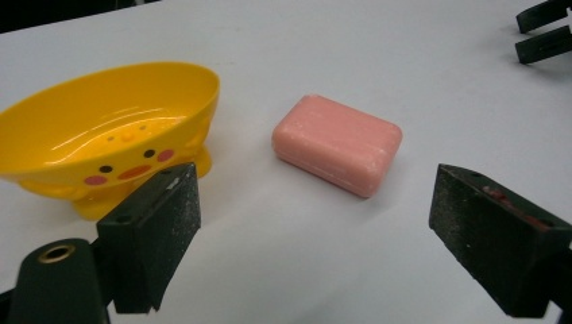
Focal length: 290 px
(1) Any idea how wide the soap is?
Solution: 7.3 centimetres
